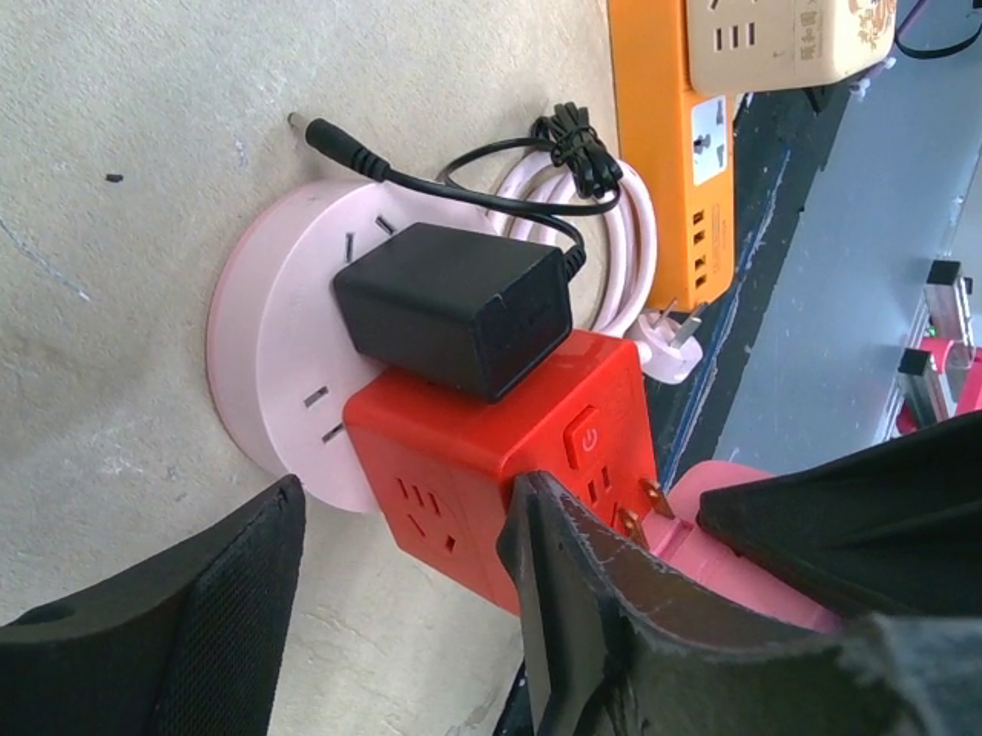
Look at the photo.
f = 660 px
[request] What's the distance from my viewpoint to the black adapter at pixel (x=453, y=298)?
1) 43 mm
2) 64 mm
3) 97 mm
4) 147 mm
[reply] 4
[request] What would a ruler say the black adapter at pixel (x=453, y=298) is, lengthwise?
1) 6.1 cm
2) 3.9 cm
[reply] 1
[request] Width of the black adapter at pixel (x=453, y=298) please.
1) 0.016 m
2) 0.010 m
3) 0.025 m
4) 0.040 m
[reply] 4
